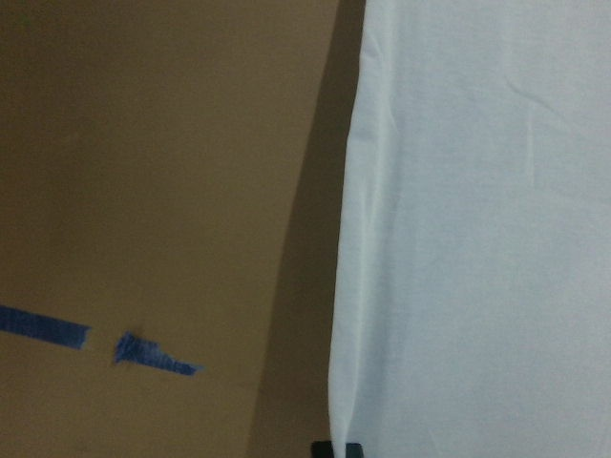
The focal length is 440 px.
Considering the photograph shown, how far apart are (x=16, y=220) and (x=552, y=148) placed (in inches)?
8.75

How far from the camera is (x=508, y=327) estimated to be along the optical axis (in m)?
0.184

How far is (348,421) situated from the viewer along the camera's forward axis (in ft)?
0.589

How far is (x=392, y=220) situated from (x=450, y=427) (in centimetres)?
8.9

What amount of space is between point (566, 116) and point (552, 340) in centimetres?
9.3

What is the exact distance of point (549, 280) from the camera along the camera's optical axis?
0.184 m

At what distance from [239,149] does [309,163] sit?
0.030 meters

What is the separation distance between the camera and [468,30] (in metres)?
0.185

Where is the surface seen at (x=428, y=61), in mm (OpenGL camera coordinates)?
(51, 71, -184)

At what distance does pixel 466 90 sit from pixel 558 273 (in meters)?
0.085

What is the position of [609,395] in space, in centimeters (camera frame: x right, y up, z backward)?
(12.7, -6.8, -18.4)

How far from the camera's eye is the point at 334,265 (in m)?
0.182

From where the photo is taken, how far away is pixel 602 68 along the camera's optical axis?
186mm

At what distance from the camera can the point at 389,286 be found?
0.183 m

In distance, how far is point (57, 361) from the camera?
7.07 inches

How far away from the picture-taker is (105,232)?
0.181m

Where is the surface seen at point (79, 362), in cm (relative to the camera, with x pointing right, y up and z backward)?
(-9.2, -5.3, -18.0)

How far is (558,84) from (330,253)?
0.389ft
